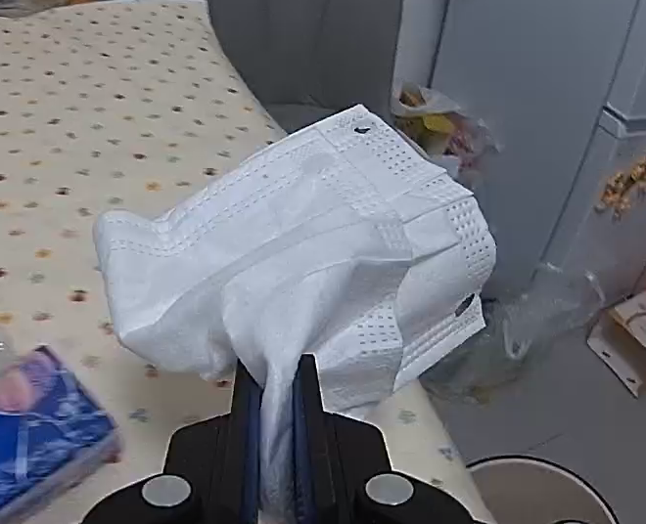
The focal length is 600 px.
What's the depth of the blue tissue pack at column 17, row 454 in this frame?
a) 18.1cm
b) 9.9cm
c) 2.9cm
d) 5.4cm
a
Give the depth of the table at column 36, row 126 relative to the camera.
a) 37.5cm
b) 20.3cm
a
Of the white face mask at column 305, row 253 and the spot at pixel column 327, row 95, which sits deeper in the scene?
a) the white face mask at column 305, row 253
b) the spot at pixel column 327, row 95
b
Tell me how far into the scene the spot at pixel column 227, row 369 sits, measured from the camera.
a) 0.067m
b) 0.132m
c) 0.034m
b
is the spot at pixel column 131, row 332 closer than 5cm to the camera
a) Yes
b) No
b
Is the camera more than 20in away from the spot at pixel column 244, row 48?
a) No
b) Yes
b
